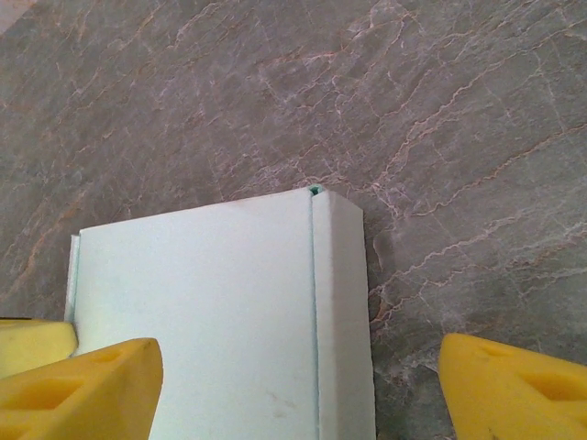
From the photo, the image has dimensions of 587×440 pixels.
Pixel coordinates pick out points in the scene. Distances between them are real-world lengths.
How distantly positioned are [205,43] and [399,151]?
151mm

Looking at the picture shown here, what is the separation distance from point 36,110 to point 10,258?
0.139 m

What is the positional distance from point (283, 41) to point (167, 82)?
93 mm

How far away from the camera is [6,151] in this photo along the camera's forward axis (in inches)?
13.87

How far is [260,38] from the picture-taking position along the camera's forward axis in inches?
8.05

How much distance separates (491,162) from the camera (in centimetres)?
13.5

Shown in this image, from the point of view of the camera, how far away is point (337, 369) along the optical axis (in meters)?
0.110

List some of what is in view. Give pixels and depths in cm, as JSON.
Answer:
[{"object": "box", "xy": [202, 312], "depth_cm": 13.8}]

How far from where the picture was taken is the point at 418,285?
14.1cm

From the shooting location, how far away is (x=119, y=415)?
7.3 cm

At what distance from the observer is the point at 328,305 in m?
0.113

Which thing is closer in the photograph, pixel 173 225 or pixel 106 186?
pixel 173 225

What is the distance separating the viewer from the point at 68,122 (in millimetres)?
300

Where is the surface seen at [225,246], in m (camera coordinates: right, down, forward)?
(-0.028, 0.011, 0.141)

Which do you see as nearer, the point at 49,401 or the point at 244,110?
the point at 49,401

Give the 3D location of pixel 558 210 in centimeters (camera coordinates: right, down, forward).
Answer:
(9.0, -0.2, 12.2)

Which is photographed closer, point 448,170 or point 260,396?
point 260,396

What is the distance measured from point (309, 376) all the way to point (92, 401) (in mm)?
64
